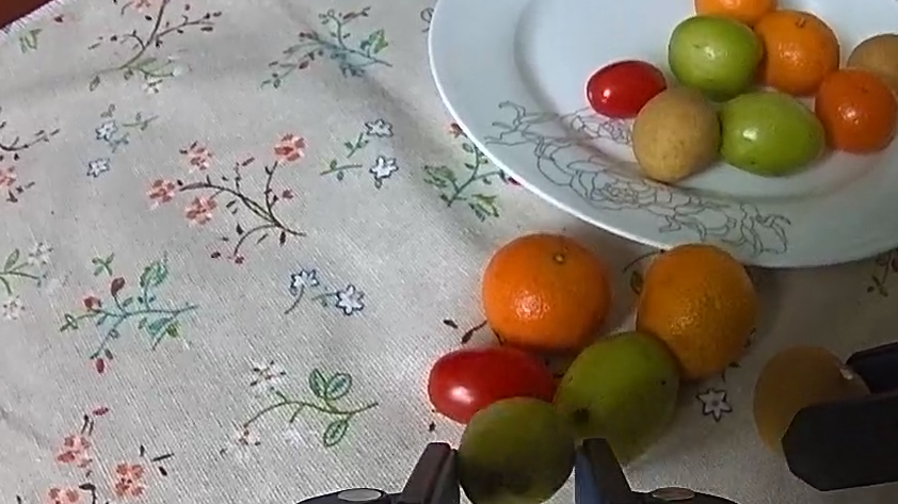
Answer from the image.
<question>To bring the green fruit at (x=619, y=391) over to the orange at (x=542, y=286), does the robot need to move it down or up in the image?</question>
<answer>Up</answer>
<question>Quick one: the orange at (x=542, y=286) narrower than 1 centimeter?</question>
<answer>No</answer>
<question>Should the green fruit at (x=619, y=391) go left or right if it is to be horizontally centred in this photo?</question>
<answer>Left</answer>
